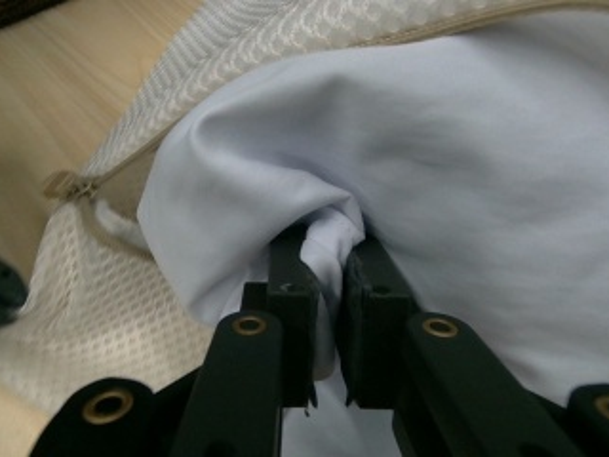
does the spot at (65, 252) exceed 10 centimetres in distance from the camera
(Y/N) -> Y
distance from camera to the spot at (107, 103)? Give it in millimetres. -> Somewhere near 197 millimetres.
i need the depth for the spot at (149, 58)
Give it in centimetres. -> I'd estimate 21.3 centimetres.
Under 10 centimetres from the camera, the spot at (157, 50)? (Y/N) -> N
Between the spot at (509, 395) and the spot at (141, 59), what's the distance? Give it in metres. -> Just about 0.222 metres.
